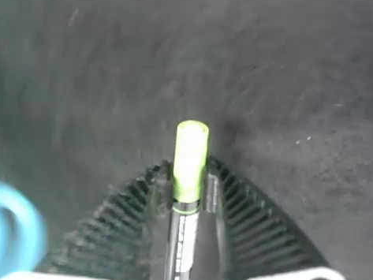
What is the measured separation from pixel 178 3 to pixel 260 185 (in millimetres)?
81

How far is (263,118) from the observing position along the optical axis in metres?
0.130

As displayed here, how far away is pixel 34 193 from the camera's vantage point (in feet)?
0.558

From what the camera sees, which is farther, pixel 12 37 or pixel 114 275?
pixel 12 37

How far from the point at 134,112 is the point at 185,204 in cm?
3.9

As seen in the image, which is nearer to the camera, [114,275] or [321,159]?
[114,275]

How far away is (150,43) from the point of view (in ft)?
0.389

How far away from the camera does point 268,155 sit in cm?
14.0

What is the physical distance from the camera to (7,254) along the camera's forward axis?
0.628 ft

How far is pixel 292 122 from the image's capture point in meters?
0.129

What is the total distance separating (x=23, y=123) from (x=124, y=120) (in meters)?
0.041

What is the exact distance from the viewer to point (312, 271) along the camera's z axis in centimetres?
8.0

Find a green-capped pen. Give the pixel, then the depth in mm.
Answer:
(189, 155), 119 mm

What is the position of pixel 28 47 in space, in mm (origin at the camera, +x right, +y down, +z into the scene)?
(-54, -32, 126)

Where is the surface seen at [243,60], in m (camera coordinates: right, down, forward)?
(0.019, -0.027, 0.118)

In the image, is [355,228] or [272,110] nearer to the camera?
[272,110]

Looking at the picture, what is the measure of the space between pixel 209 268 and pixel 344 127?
0.104m

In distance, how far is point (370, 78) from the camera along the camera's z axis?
115mm
